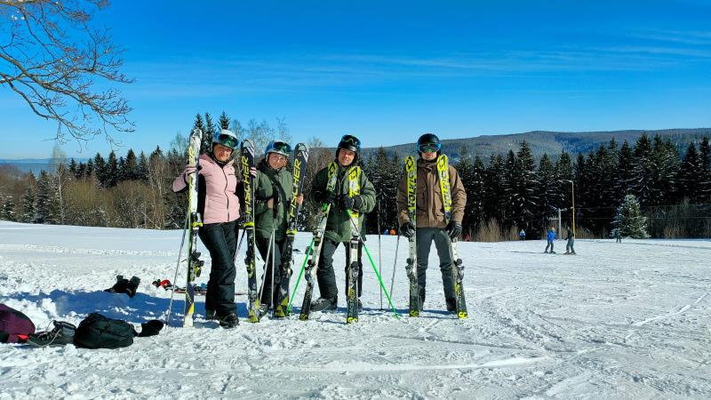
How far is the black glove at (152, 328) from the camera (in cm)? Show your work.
Opposite edges: (137, 333), (164, 326)
Real span ≈ 27.6 cm
Span in pixels = √((164 - 137)² + (333 - 326)²) = 28 px
Focal length ≈ 480 px
Distance from the camera = focal length × real span / span in pixels = 480 × 27.6 / 28 = 473.1 cm
